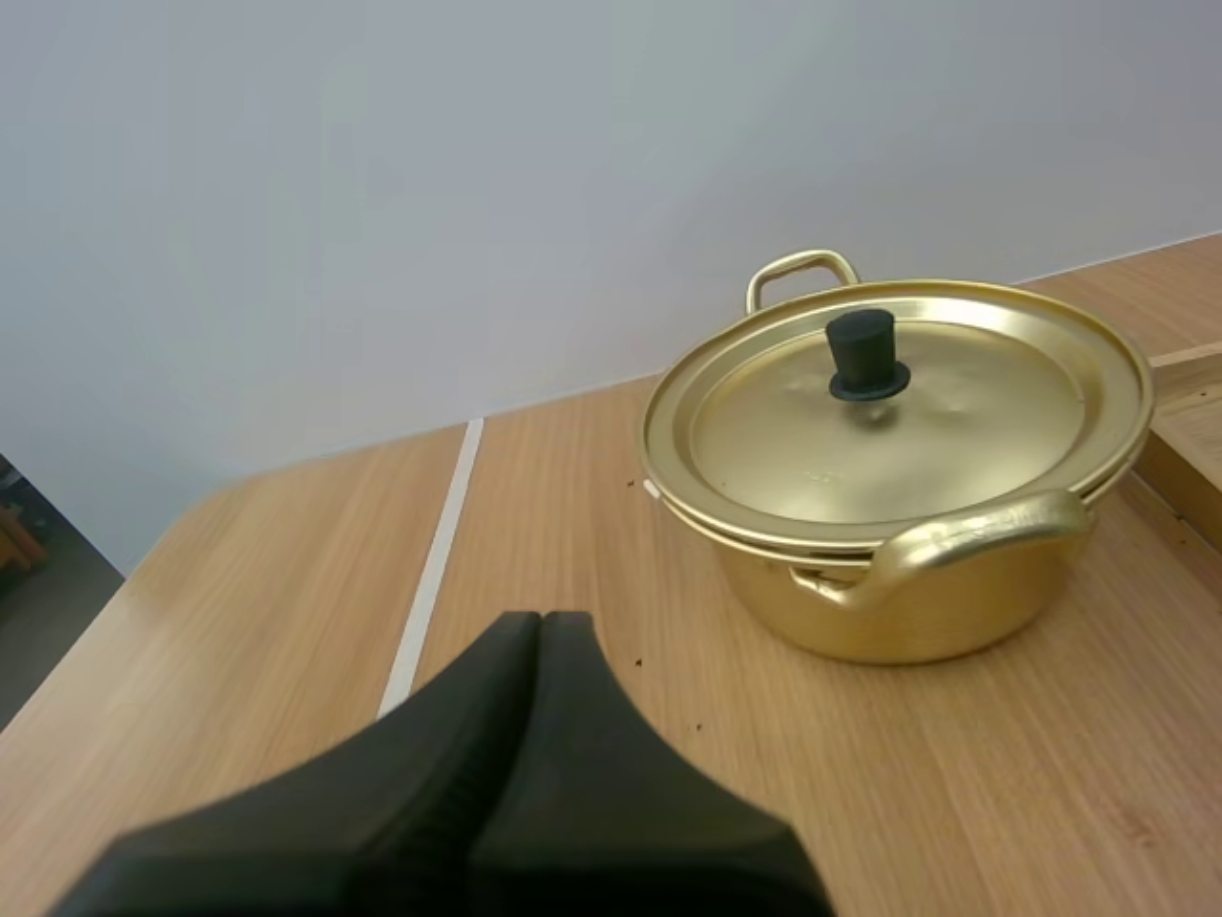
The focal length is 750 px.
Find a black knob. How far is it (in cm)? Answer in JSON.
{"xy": [867, 354], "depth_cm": 24.8}
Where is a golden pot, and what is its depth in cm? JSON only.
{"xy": [919, 554], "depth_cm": 18.1}
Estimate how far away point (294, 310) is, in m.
0.46
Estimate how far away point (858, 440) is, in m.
0.24
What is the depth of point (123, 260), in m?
0.44
